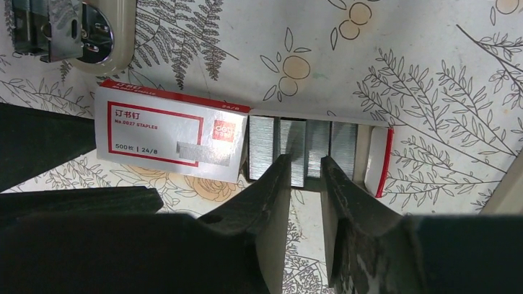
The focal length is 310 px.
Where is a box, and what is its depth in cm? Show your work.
Pixel: (166, 131)
Edge pixels: (95, 118), (242, 144)
Span in pixels = √((242 − 95)² + (144 − 118)²) = 149 px
Real span ≈ 6.8 cm
Distance = focal length × real span ÷ span in pixels = 310 × 6.8 ÷ 149 = 14.1 cm
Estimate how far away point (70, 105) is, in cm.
16.9
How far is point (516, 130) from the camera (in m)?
0.142
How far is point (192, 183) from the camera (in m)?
0.178
